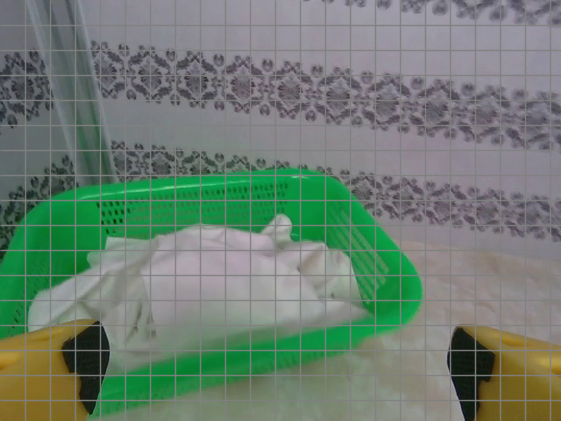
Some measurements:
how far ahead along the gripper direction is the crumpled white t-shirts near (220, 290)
16.6 cm.
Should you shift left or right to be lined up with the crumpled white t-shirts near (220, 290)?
Left.
